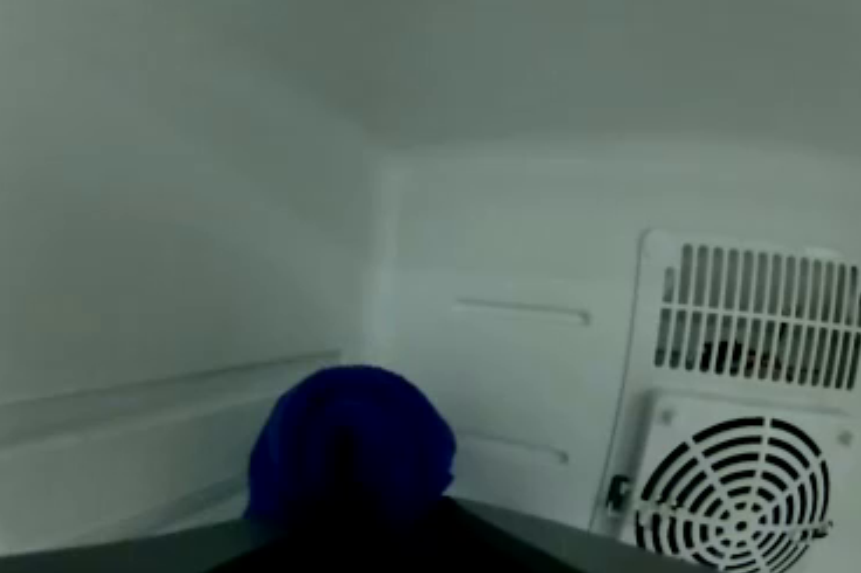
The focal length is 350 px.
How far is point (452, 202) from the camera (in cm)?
14.8
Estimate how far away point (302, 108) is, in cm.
11.2
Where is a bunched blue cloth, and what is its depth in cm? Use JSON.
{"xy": [345, 431], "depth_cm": 9.8}
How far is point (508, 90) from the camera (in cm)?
10.3
